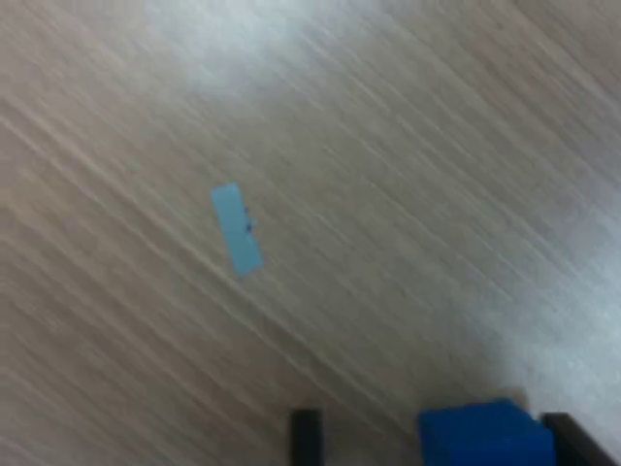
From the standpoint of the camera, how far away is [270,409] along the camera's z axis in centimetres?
15.8

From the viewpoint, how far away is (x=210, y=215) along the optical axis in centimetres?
15.5

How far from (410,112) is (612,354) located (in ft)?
0.286

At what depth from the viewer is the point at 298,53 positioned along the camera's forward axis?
15.5cm

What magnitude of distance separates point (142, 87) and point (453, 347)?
107mm

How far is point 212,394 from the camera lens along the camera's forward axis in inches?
6.16

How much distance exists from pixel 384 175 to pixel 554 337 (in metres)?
0.065

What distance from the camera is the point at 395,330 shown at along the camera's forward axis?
0.160m

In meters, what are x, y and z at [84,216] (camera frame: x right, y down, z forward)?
(-0.057, -0.005, 0.152)

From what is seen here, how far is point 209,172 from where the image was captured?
154mm

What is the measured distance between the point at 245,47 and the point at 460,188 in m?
0.068

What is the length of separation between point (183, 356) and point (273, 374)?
0.024 meters

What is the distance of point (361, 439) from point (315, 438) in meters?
0.024

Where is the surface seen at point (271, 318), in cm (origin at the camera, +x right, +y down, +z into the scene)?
(-1.0, 2.2, 15.7)

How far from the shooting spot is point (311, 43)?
6.10 inches

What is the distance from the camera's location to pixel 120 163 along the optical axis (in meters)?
0.152

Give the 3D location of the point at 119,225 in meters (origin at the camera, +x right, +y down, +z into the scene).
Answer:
(-0.049, -0.002, 0.153)

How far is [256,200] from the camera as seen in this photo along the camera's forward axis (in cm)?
15.5
